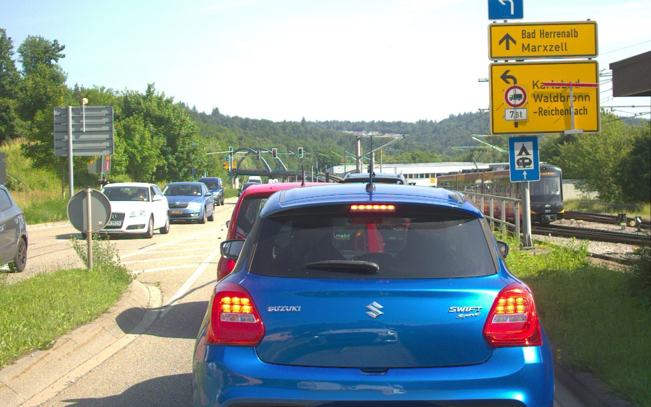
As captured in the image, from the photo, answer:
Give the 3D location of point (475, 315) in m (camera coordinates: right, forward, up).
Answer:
(0.69, 5.29, -0.53)

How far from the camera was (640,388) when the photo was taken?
7334 millimetres

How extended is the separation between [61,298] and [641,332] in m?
5.83

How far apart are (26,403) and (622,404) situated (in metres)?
3.93

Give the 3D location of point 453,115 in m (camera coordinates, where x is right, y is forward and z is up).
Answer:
(2.16, 19.25, 1.39)

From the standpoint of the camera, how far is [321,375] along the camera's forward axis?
5.24m

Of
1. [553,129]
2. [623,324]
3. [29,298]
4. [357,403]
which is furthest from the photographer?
[553,129]

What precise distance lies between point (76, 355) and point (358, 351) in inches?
190

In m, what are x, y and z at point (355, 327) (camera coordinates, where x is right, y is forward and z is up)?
(0.15, 5.26, -0.58)

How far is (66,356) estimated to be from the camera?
9.35m

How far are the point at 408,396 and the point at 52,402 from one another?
3645 mm

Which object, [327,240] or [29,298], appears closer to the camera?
[327,240]

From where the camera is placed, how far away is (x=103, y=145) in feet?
198

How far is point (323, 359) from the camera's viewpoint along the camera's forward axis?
5.25 m

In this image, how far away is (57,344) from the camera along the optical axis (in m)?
9.45

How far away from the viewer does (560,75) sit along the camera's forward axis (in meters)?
19.1

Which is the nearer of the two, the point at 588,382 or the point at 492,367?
the point at 492,367

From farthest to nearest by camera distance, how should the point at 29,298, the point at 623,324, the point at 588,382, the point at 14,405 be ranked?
the point at 29,298
the point at 623,324
the point at 588,382
the point at 14,405

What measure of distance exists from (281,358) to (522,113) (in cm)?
1446

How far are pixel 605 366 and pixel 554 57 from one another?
11674 mm

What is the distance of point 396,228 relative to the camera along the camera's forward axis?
538cm

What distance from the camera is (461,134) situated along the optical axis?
19.3 m
